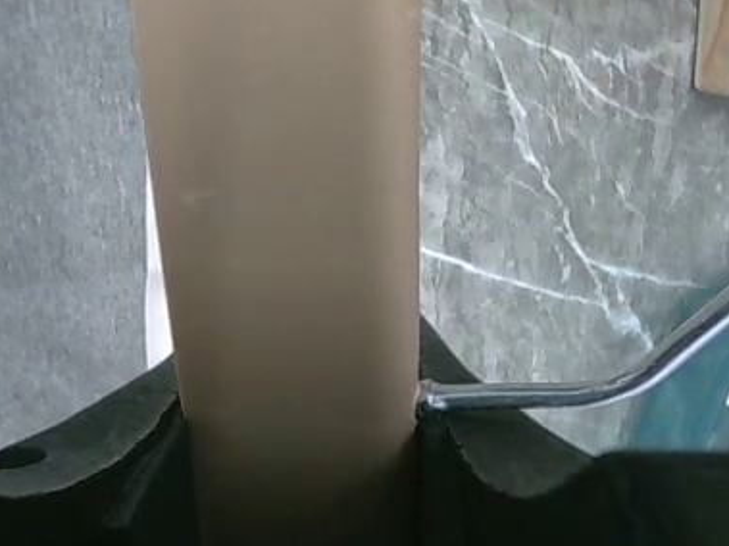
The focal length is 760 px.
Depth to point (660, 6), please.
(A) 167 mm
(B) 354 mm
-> (B)
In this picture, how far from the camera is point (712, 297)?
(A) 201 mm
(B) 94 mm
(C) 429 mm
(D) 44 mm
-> (C)
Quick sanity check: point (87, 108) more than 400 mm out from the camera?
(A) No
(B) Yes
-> (A)
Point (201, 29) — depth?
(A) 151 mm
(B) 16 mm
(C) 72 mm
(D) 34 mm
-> (C)
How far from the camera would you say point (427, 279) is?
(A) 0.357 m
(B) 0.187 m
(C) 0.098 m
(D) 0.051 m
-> (A)
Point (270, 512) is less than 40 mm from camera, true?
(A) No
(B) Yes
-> (A)
